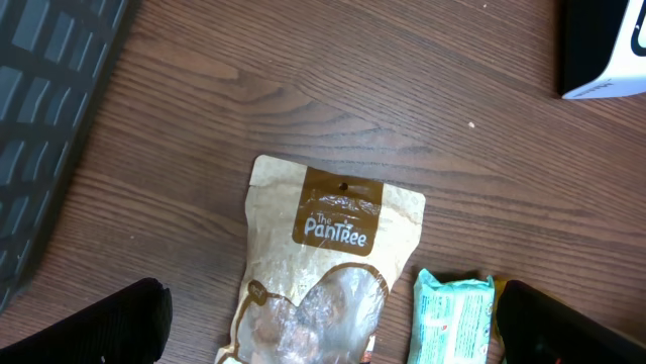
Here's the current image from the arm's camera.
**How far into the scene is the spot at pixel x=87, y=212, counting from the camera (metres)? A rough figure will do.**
0.27

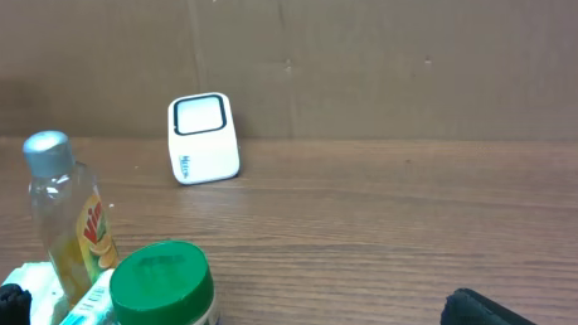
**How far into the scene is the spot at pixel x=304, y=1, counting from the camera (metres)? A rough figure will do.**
0.56

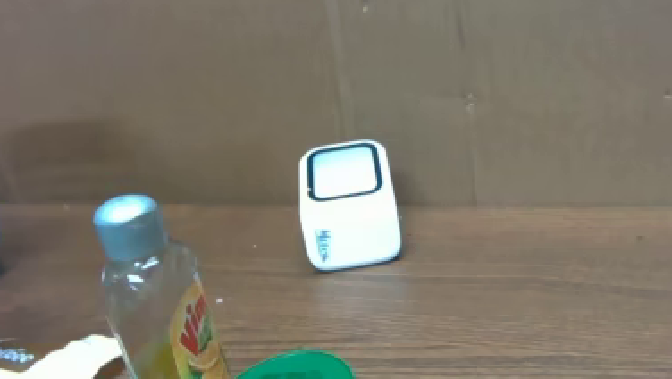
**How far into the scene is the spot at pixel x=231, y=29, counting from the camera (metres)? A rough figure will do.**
0.70

